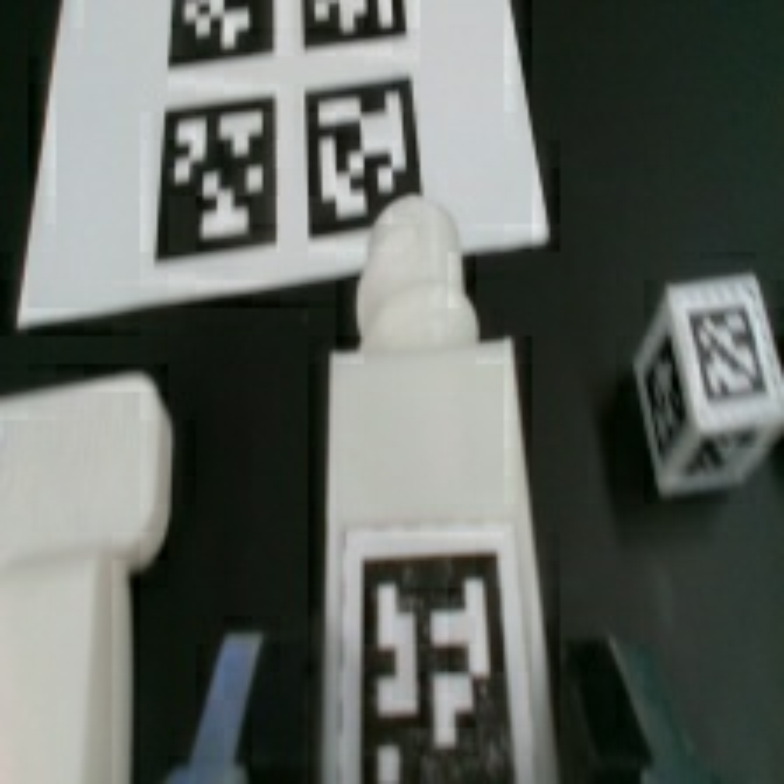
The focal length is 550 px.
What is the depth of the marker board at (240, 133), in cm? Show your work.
True size ~ 20.8 cm
Edge pixels: (39, 166), (523, 88)
Size in the image = sqrt((523 - 39)**2 + (166 - 88)**2) = 490 px
Depth = focal length * true size / size in the image = 550 * 20.8 / 490 = 23.3 cm
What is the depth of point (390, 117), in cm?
24.1
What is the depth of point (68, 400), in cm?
18.3
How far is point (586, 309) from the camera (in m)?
0.217
